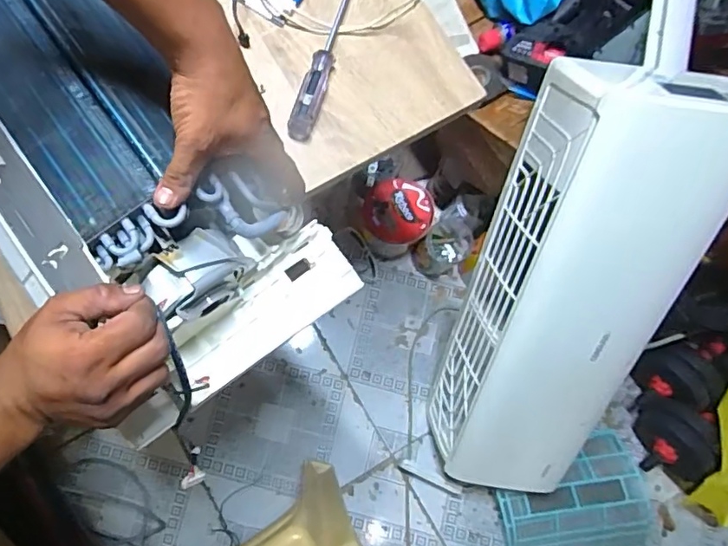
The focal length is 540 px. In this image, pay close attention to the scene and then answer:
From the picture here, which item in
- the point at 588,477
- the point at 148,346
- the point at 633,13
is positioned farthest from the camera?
the point at 588,477

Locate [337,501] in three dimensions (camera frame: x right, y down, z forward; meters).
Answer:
(-0.056, 0.420, 1.004)

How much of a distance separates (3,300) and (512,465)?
3.232 feet

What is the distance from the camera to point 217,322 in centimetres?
56.1

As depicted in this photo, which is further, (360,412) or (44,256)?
(360,412)

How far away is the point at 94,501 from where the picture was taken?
114.4 centimetres

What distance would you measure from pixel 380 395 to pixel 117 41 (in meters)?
1.022

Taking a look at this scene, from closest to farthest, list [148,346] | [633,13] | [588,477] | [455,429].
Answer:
[148,346] → [633,13] → [455,429] → [588,477]

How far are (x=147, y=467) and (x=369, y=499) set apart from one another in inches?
20.46

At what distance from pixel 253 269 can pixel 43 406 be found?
246 mm

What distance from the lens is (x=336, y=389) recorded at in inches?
50.96

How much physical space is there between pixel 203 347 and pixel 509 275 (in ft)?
1.947

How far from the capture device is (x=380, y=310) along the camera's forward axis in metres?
1.328

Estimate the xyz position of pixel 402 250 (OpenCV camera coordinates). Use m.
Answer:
(0.084, -0.058, 1.373)

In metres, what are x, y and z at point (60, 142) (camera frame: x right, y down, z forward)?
(-0.254, -0.109, 0.415)

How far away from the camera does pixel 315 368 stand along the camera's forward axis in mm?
1292

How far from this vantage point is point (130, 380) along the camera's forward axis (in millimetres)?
371

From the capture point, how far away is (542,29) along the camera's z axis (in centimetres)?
97.2

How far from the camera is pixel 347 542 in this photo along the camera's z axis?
2.610 feet

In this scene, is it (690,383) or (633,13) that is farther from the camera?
(690,383)

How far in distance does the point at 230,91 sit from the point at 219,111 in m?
0.018

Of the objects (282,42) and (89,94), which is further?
(282,42)

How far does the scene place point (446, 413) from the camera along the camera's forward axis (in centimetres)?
121.1
